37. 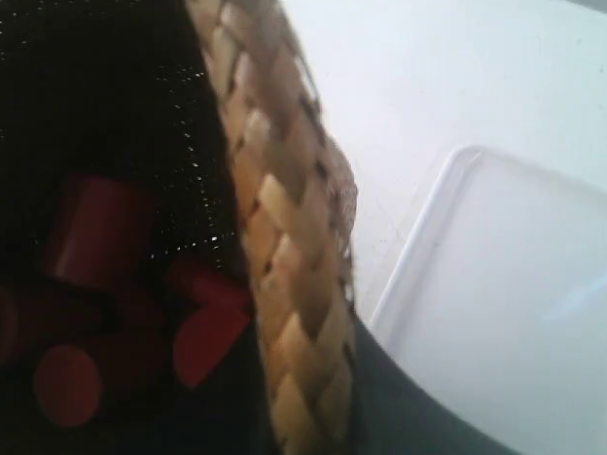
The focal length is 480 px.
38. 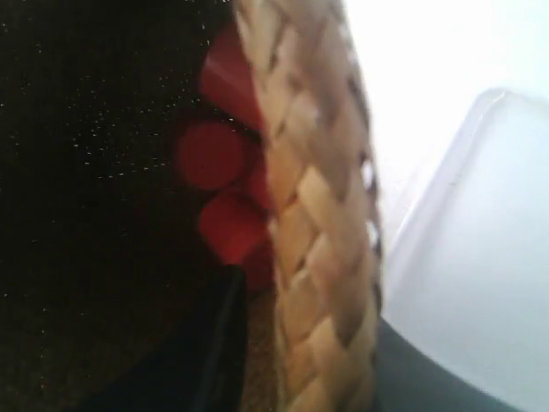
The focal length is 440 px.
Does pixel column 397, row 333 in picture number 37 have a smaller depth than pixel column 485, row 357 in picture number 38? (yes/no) No
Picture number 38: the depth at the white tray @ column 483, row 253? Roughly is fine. 37 centimeters
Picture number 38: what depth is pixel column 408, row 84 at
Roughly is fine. 45 centimeters
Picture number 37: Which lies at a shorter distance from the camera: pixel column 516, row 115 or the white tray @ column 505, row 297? The white tray @ column 505, row 297
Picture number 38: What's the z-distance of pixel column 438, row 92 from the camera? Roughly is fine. 44 centimeters
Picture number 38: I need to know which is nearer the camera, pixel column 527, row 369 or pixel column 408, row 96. Pixel column 527, row 369
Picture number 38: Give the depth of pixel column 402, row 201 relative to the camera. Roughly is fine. 39 centimeters
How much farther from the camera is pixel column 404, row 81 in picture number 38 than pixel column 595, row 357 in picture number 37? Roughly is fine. 7 centimeters
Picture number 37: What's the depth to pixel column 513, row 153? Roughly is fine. 45 centimeters
